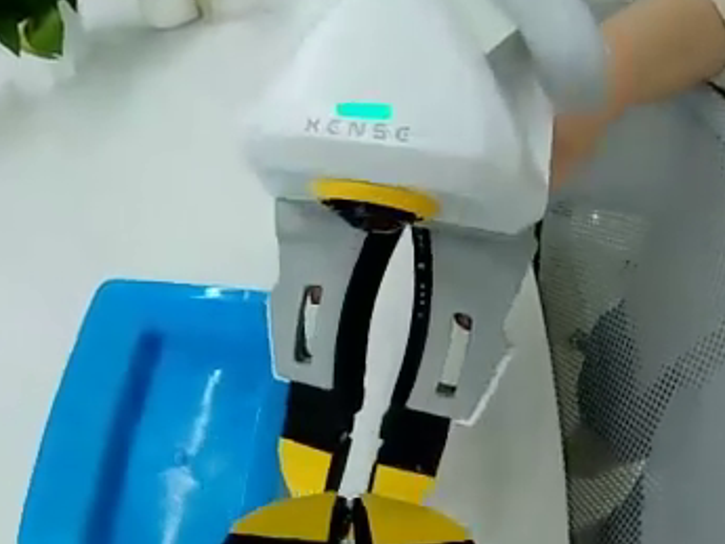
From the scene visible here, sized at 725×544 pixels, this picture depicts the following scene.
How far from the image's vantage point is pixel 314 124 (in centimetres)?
7.3

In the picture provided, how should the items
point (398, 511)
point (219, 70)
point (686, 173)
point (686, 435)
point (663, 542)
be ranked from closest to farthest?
point (398, 511)
point (663, 542)
point (686, 435)
point (686, 173)
point (219, 70)

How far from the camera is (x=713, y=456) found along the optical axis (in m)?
0.161

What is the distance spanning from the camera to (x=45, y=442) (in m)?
0.168

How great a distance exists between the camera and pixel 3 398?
0.232 meters

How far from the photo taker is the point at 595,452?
0.739 feet

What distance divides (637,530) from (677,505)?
2.7cm

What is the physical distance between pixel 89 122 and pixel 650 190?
1.798 feet

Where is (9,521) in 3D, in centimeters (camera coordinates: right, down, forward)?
(-22.6, 16.1, 18.1)

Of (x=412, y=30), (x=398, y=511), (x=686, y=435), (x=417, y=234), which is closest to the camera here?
(x=412, y=30)

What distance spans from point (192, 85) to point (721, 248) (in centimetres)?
51.7

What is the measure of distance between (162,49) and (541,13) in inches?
24.39

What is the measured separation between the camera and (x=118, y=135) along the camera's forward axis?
400 mm

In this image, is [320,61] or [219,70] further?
[219,70]

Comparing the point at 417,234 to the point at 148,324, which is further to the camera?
the point at 148,324

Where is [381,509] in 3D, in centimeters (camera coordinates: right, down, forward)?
(0.5, 5.9, 9.8)

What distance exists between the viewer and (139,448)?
0.717 ft

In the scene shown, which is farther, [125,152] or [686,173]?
[125,152]

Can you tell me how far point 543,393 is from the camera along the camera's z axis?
0.240m

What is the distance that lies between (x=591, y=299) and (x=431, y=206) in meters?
0.230

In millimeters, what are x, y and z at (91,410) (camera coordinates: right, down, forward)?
(-150, 77, 204)

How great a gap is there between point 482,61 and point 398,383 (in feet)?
0.333

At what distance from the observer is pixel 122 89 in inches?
18.15
